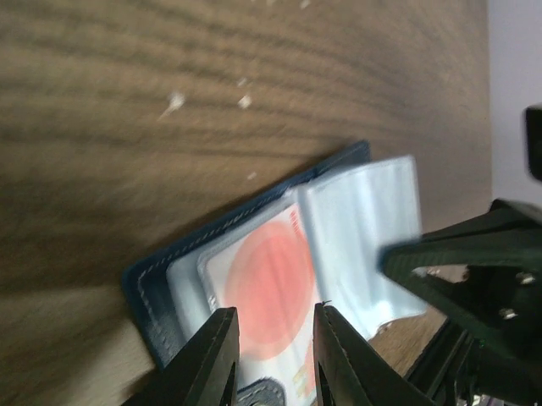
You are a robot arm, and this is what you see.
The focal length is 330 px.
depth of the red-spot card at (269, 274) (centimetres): 13.1
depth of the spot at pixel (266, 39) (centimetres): 14.6
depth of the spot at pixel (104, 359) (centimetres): 9.3
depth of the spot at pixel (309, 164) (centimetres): 17.0
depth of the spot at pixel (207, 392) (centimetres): 6.1
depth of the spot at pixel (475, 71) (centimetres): 50.4
